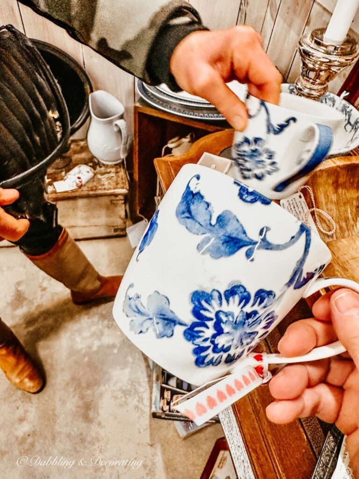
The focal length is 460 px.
How broad is the white ceramic pitcher, in metres? Leave out the unit. 0.12
Camera-to-white ceramic pitcher range, in metres? Leave out the unit. 1.35
Length of the white ceramic pitcher (longest side), in metres? Leave out the unit. 0.22
